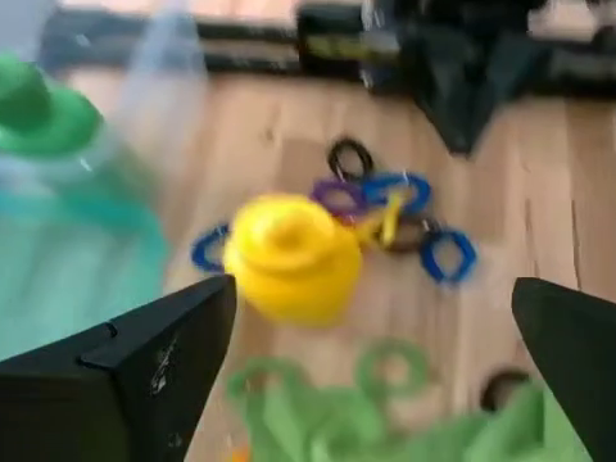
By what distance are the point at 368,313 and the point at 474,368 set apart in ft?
0.347

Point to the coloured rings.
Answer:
(390, 213)

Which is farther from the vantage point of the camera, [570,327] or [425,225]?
[425,225]

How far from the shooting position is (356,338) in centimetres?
38.2

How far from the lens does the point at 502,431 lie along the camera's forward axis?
0.320 m

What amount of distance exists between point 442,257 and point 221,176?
0.818 feet

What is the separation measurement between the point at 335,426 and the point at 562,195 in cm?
32.9

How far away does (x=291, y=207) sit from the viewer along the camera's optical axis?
0.815ft

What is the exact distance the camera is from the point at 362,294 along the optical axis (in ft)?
1.305

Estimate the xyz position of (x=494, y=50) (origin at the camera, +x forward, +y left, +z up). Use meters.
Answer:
(0.261, -0.120, 0.116)

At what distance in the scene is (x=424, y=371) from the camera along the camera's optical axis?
0.364 m

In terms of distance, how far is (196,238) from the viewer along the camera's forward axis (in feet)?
1.422

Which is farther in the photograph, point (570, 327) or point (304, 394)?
point (304, 394)

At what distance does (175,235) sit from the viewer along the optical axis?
43.6 centimetres

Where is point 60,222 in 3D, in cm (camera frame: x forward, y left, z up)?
(45.2, 26.0, 0.9)

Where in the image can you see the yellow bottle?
(290, 258)

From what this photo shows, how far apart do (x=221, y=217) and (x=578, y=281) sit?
1.191 ft

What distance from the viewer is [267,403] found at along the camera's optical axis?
354mm
